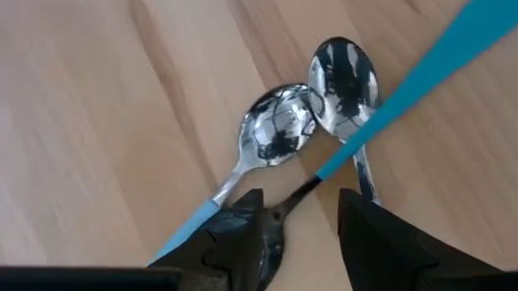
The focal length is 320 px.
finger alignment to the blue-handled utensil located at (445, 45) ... right 61 millimeters / up 52 millimeters
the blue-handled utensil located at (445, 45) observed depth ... 129 millimeters
